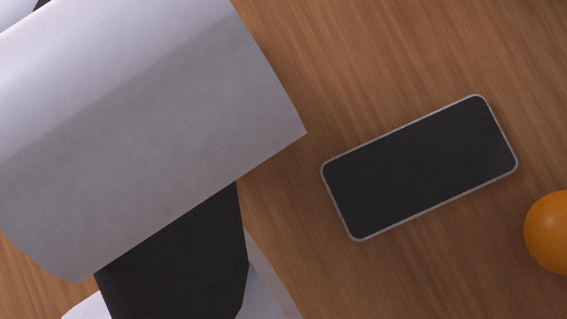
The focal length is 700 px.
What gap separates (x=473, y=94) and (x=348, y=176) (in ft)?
0.388

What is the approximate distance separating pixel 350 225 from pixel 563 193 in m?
0.156

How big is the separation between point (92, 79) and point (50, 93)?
0.62 inches

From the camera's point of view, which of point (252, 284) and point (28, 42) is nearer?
point (28, 42)

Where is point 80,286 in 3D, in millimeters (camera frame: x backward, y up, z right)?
(-560, -102, -164)

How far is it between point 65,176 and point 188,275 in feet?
0.307

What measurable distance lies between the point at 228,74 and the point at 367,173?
1.021 feet

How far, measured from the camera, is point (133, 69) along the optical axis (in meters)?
0.245

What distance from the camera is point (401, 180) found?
54.3cm

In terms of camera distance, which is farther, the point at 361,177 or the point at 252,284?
the point at 361,177

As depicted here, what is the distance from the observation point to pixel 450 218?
54.3cm

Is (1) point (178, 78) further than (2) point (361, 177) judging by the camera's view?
No

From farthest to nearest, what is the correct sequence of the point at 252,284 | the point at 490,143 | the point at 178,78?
the point at 490,143
the point at 252,284
the point at 178,78

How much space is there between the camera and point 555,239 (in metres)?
0.483

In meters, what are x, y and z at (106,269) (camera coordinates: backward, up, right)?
(-0.321, -0.051, -0.082)

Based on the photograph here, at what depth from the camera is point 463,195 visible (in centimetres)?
54.5

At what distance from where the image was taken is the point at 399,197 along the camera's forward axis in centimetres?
54.1

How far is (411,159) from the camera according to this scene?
0.545m

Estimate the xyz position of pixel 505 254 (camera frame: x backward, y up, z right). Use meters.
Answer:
(-0.535, -0.073, 0.170)

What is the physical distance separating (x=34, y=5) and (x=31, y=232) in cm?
16.5

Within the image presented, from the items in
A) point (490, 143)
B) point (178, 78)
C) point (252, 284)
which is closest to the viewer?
point (178, 78)

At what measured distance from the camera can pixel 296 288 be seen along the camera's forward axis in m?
0.545

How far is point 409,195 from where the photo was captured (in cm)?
54.0
